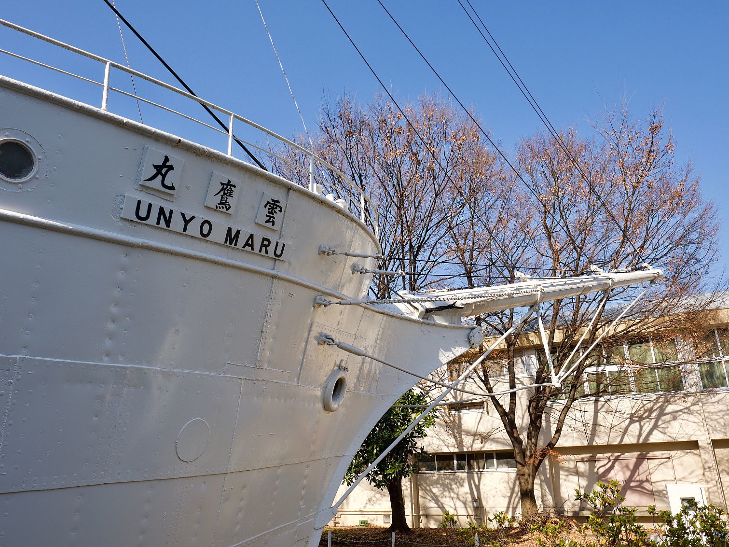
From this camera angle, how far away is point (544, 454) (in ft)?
54.0

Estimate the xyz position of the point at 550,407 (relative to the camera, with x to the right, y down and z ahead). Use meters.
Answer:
(5.97, 4.32, 17.86)

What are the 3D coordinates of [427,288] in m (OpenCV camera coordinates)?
(1.83, 0.45, 16.19)

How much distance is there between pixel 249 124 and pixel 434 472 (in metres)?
17.3

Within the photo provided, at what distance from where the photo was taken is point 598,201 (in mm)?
15868

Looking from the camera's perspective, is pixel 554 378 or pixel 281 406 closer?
pixel 281 406

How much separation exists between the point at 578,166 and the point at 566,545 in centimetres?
1047

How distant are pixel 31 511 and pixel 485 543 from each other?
12475 mm

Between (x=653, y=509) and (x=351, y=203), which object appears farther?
(x=653, y=509)

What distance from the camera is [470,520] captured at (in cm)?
1859

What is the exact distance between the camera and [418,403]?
15.0m

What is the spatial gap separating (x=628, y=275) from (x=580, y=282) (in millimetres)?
911

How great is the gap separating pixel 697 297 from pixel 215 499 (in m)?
15.7

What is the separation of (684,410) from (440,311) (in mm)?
12239

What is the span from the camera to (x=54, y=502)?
4007 millimetres

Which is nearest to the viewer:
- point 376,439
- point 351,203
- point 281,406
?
point 281,406

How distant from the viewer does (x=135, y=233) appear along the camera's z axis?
4.48m

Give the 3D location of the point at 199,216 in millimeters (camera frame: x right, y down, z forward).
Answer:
(-1464, -509, 4847)

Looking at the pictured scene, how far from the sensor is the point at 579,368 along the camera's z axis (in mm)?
16036

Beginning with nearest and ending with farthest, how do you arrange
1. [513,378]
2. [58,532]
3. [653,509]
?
[58,532] → [653,509] → [513,378]

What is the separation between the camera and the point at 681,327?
15.9 meters

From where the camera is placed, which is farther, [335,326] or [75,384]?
[335,326]

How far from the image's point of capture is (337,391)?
271 inches
